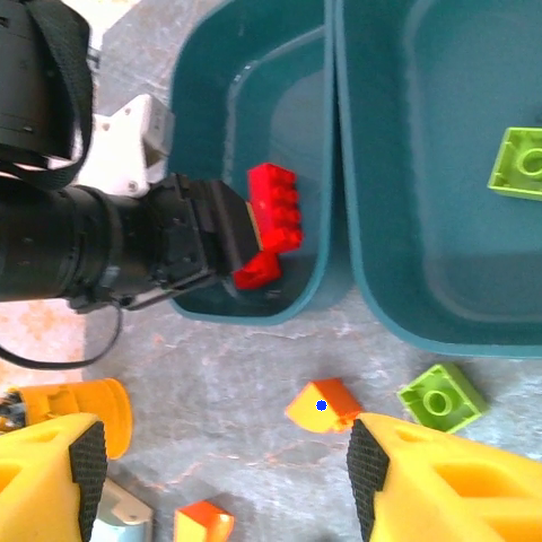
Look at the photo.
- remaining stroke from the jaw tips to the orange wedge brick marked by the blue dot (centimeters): 15
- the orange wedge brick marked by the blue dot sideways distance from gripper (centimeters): 6 right
